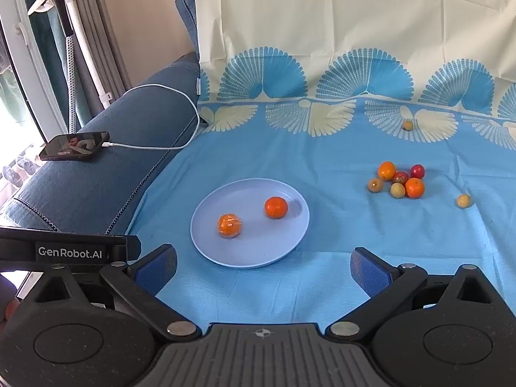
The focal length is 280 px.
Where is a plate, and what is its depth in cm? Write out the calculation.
Location: (265, 239)
Edges: (190, 223), (308, 223)
Apparent size = 308 - 190 = 118 px
True size ~ 19.2 cm
Depth = focal length * true size / apparent size = 280 * 19.2 / 118 = 45.6 cm
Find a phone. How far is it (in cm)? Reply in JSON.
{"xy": [80, 146], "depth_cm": 43.0}
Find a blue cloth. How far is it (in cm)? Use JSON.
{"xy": [321, 293], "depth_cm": 34.6}
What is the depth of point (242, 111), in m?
0.77
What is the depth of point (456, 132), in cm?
56.9
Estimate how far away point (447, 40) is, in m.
0.55
